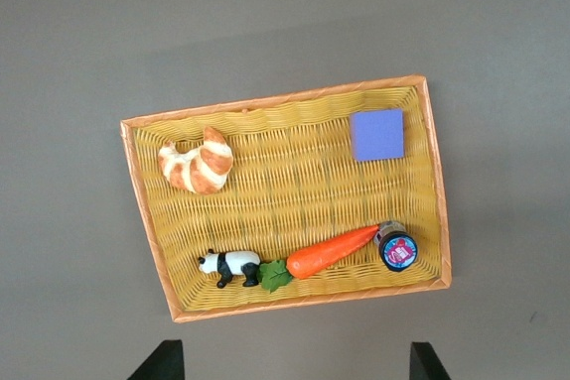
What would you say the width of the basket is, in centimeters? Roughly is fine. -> 28 cm
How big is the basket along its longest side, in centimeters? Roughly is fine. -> 40 cm
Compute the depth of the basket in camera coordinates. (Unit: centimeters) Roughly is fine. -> 56 cm
